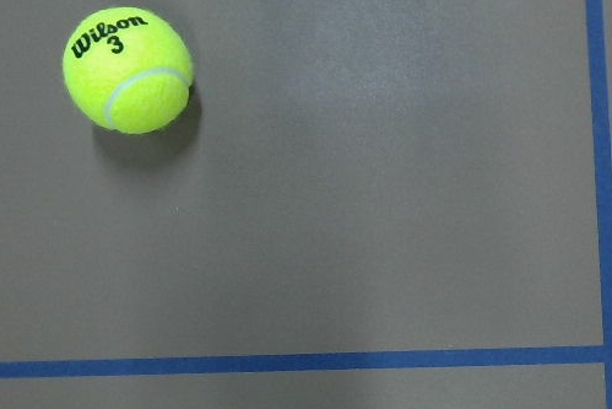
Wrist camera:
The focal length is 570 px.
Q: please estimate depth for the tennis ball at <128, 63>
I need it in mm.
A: About 288 millimeters.
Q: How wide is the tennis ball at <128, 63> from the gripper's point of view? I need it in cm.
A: Looks like 6.7 centimeters.
